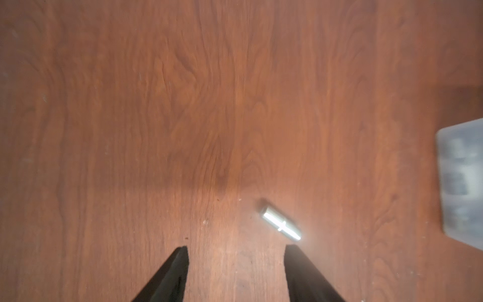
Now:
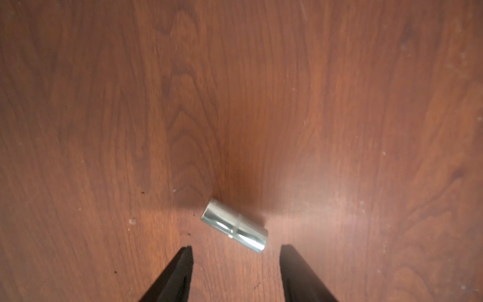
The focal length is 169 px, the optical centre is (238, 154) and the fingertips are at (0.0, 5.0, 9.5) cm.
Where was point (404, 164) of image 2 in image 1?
[369, 190]
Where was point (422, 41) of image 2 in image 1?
[368, 131]
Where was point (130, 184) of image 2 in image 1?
[211, 193]
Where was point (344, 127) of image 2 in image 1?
[338, 168]
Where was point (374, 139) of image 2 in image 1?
[353, 175]
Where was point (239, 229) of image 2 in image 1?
[285, 226]
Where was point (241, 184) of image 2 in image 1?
[283, 198]
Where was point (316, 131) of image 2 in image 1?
[324, 169]
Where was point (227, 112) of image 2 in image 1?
[278, 153]
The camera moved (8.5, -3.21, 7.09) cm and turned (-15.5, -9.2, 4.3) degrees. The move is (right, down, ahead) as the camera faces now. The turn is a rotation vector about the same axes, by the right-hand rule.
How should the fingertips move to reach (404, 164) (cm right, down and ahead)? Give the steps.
Same point in image 1: (369, 190)
Lens distortion: small, but non-square pixels can throw off triangulation
Estimated depth ≈ 11.5 cm
Right of the camera = (x − centre x) × depth / focal length = (404 − 238) × 11.5 / 169 = 11.3 cm
Down from the camera = (y − centre y) × depth / focal length = (164 − 154) × 11.5 / 169 = 0.7 cm
From the fingertips = (right, down, depth) − fingertips = (11.3, 0.7, 11.5) − (0.0, 5.0, 9.5) = (11.3, -4.3, 2.0) cm
Would closing now pinch that exact spot? no
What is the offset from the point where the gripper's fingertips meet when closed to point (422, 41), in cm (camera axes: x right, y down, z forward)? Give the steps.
Same point in image 1: (368, 131)
Lens distortion: small, but non-square pixels can throw off triangulation
Estimated depth ≈ 10.0 cm
Right of the camera ≈ 10.9 cm
Down from the camera ≈ -6.3 cm
From the fingertips = (right, down, depth) − fingertips = (10.9, -6.3, 10.0) − (0.0, 5.0, 9.5) = (10.9, -11.3, 0.5) cm
Would closing now pinch that exact spot? no
